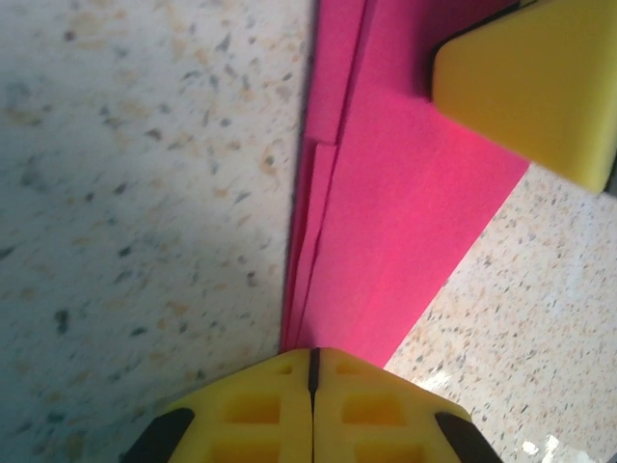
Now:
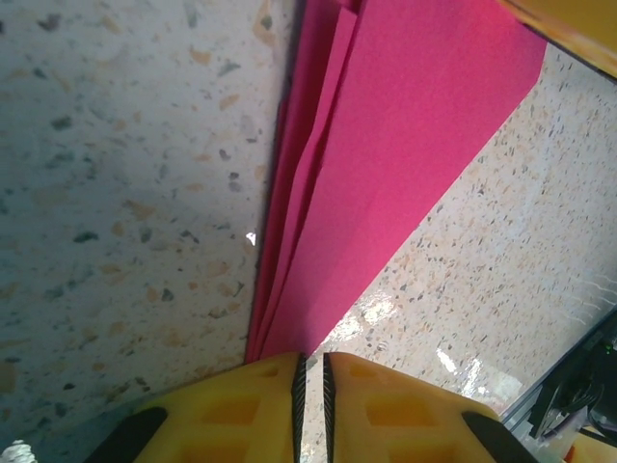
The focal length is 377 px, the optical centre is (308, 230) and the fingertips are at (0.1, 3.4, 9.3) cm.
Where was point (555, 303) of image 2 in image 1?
[609, 367]
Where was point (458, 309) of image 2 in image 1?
[486, 377]
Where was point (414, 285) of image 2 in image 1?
[431, 356]
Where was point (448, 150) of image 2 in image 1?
[447, 233]
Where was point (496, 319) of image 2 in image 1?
[534, 387]
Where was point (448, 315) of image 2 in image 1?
[476, 385]
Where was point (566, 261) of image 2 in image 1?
[609, 322]
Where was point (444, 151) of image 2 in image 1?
[443, 234]
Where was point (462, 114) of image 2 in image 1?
[455, 202]
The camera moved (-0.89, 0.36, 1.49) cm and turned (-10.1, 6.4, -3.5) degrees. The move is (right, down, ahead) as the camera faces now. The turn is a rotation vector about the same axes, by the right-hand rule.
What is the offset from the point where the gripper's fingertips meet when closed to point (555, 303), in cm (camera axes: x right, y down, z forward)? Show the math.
Same point in image 1: (609, 367)
Lens distortion: small
With the camera's turn undone = (609, 367) rotated by (10.1, -6.4, 3.5) degrees = (528, 303)
Disparity in x = 528 - 555 = -27 px
Pixels from centre = 528 - 308 = 220 px
Depth = (focal length · move right - pixels from centre · move ahead) / disparity = (377 · (-0.89) - 220 · 1.49) / (-27) = (-335.53 - 327.8) / (-27) = -663.33 / (-27) = 24.6 cm
Right of the camera ≈ 16.4 cm
Down from the camera ≈ 4.8 cm
From the fingertips = (right, down, depth) - fingertips = (16.4, 4.8, 24.6) - (0.1, 3.4, 9.3) = (16.3, 1.4, 15.3) cm
Between the fingers? no
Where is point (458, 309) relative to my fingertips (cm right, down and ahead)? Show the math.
Same point in image 1: (486, 377)
Lens distortion: small
With the camera's turn undone = (486, 377) rotated by (10.1, -6.4, 3.5) degrees = (423, 308)
Disparity in x = 423 - 458 = -35 px
Pixels from centre = 423 - 308 = 115 px
Depth = (focal length · move right - pixels from centre · move ahead) / disparity = (377 · (-0.89) - 115 · 1.49) / (-35) = (-335.53 - 171.35) / (-35) = -506.88 / (-35) = 14.5 cm
Right of the camera = (x - centre x) · depth / focal length = (458 - 308) · 14.5 / 377 = 5.8 cm
Down from the camera = (y - centre y) · depth / focal length = (309 - 230) · 14.5 / 377 = 3.0 cm
From the fingertips = (right, down, depth) - fingertips = (5.8, 3.0, 14.5) - (0.1, 3.4, 9.3) = (5.7, -0.4, 5.2) cm
Between the fingers? no
